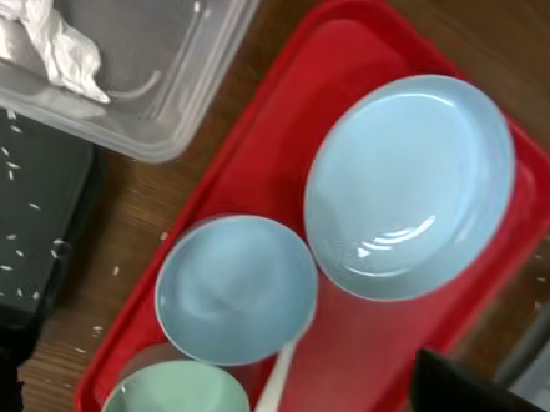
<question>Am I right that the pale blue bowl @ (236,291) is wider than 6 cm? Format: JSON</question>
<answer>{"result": true}</answer>
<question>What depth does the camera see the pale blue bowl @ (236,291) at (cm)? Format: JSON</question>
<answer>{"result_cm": 33.7}</answer>
